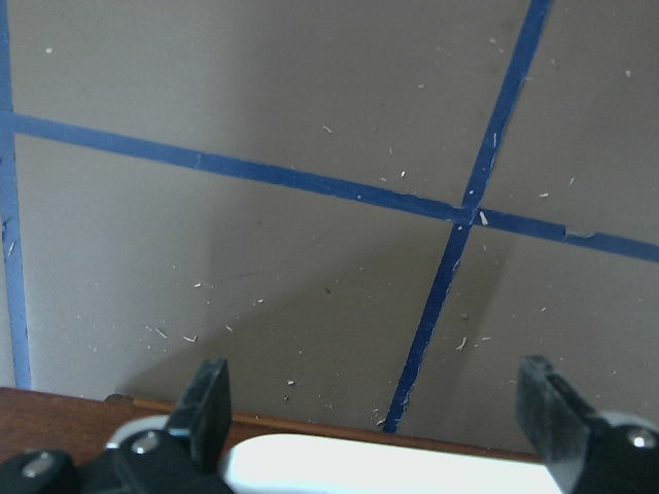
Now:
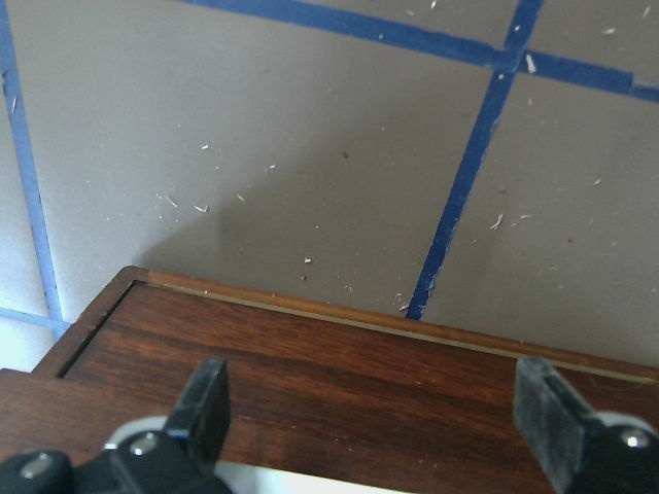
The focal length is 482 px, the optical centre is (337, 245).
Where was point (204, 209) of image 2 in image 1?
[193, 339]
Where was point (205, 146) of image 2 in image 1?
[198, 284]
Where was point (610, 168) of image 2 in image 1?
[553, 298]
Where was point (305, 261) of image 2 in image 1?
[288, 383]
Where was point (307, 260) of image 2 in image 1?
[290, 382]
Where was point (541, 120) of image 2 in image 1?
[494, 261]
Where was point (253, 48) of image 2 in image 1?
[247, 205]
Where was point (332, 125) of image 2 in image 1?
[316, 266]
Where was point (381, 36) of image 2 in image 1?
[359, 196]
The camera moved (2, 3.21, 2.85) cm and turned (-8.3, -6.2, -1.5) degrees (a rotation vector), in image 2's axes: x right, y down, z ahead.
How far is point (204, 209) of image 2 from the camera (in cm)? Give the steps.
Match in image 1: (193, 339)
Lens distortion: small
Without the rotation = (193, 339) rotated by (8.3, 6.2, 1.5) degrees = (249, 264)
Shift in y = 264 - 209 = 55 px
Pixels from centre = 264 - 245 = 19 px
Depth = (focal length * move down - pixels from centre * move ahead) / shift = (482 * 3.21 - 19 * 2.85) / 55 = (1547.22 - 54.15) / 55 = 1493.07 / 55 = 27.1 cm
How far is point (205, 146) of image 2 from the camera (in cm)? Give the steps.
Match in image 1: (198, 284)
Lens distortion: small
Without the rotation = (198, 284) rotated by (8.3, 6.2, 1.5) degrees = (253, 211)
Shift in y = 211 - 146 = 65 px
Pixels from centre = 211 - 245 = -34 px
Depth = (focal length * move down - pixels from centre * move ahead) / shift = (482 * 3.21 - (-34) * 2.85) / 65 = (1547.22 - (-96.9)) / 65 = 1644.12 / 65 = 25.3 cm
